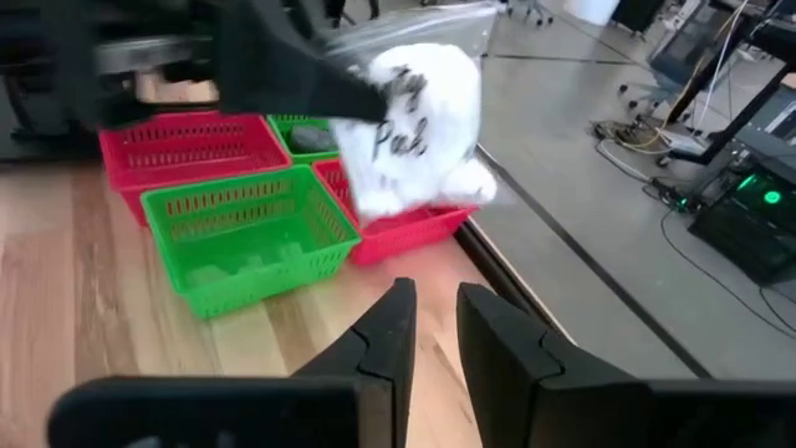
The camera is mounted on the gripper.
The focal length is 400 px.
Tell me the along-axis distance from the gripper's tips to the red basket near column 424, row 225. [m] 0.278 meters
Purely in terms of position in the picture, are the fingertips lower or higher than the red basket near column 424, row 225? Lower
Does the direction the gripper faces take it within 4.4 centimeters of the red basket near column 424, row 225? No
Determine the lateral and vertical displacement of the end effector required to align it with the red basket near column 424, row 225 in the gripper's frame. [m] 0.015 meters to the right; 0.084 meters down
